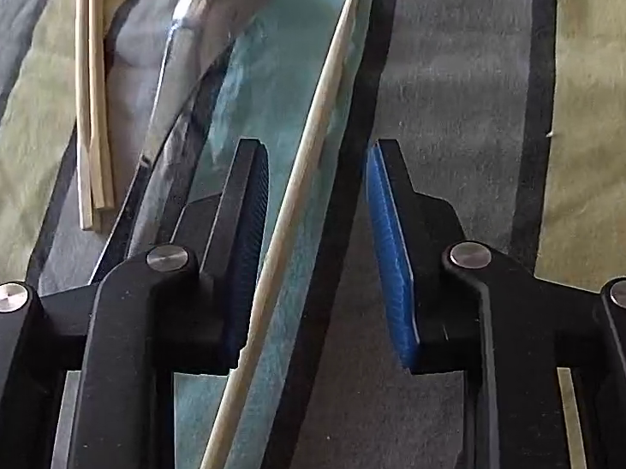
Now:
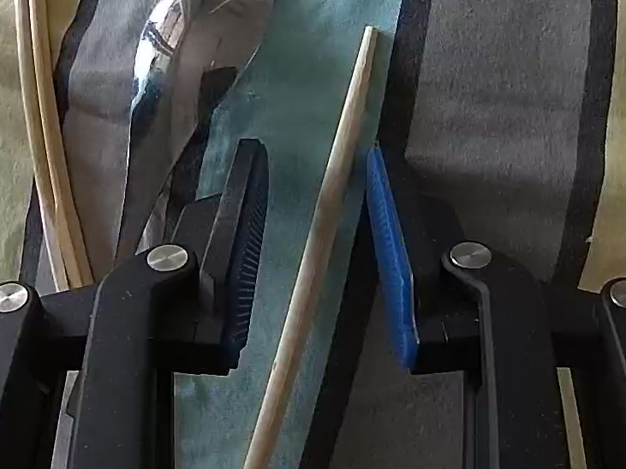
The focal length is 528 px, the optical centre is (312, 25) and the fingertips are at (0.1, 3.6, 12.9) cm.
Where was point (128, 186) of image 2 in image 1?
[155, 116]
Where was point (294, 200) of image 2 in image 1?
[292, 111]
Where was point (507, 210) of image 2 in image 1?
[471, 111]
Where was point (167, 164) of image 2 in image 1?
[191, 92]
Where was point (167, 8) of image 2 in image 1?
out of view
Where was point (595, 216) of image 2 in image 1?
[552, 113]
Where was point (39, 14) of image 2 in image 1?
out of view
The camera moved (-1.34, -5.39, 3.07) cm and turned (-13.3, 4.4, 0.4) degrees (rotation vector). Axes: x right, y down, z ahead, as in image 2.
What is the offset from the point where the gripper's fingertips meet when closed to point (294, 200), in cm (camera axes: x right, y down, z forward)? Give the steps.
Match in image 1: (292, 111)
Lens distortion: small
Corrected for the turn = (292, 111) rotated by (13.3, -4.4, -0.4) degrees = (252, -12)
Shift in y = -12 - 200 = -212 px
Pixels from centre = -12 - 25 = -37 px
Depth = (focal length * move down - pixels from centre * move ahead) / shift = (528 * (-5.39) - (-37) * 3.07) / (-212) = (-2845.92 - (-113.59)) / (-212) = -2732.33 / (-212) = 12.9 cm
Right of the camera: about -0.5 cm
Down from the camera: about 4.5 cm
From the fingertips = (right, down, depth) - fingertips = (-0.5, 4.5, 12.9) - (0.1, 3.6, 12.9) = (-0.6, 0.9, 0.0) cm
Would the fingertips close on that exact spot? yes
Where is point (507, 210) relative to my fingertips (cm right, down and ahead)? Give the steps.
Match in image 1: (471, 111)
Lens distortion: significant, but it mostly cancels in the depth
Corrected for the turn = (471, 111) rotated by (13.3, -4.4, -0.4) degrees = (426, -14)
Shift in y = -14 - 210 = -224 px
Pixels from centre = -14 - 25 = -39 px
Depth = (focal length * move down - pixels from centre * move ahead) / shift = (528 * (-5.39) - (-39) * 3.07) / (-224) = (-2845.92 - (-119.73)) / (-224) = -2726.19 / (-224) = 12.2 cm
Right of the camera: about 5.0 cm
Down from the camera: about 4.7 cm
From the fingertips = (right, down, depth) - fingertips = (5.0, 4.7, 12.2) - (0.1, 3.6, 12.9) = (4.9, 1.1, -0.7) cm
Would the fingertips close on that exact spot? maybe
